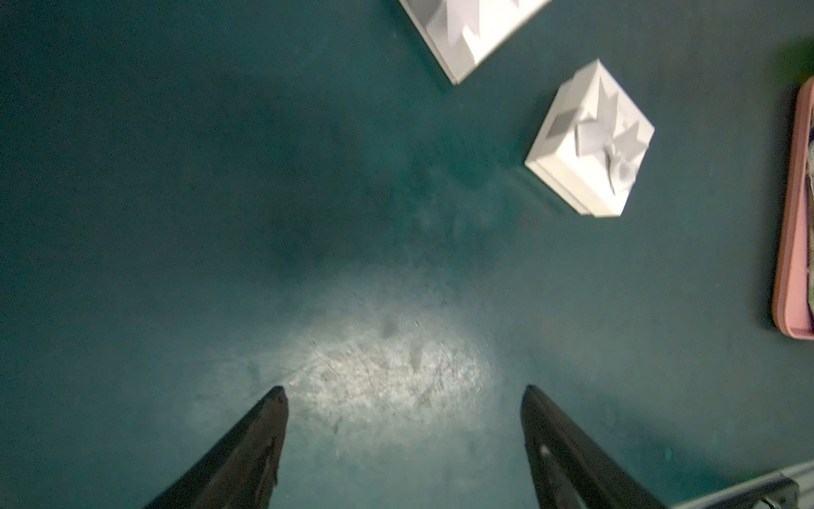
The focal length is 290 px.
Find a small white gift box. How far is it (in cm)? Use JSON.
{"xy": [592, 142], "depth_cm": 20.2}
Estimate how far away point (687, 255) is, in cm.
29.0
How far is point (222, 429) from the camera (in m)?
0.16
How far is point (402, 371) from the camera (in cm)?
19.3
